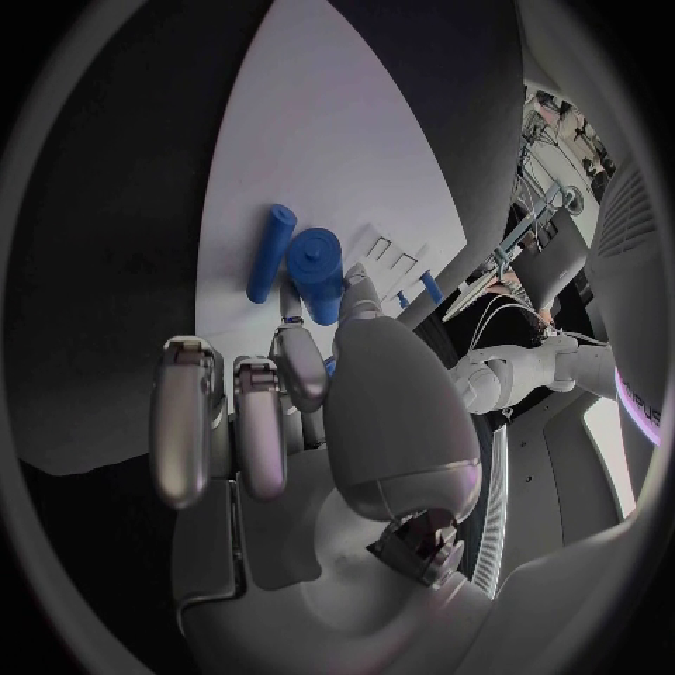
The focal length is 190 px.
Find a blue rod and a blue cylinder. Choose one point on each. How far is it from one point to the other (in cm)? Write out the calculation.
Blue rod: pixel (270, 249), depth: about 8.7 cm
Blue cylinder: pixel (315, 266), depth: about 10.2 cm
Offset in the image plane: about 2.1 cm
Depth offset = 10.2 - 8.7 = 1.5 cm
Total distance = sqrt(offset in the image plane^2 + depth offset^2) = sqrt(2.1^2 + 1.5^2) = 2.6 cm
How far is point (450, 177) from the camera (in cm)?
13.3
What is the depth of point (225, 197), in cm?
6.7
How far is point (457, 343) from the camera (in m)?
2.160
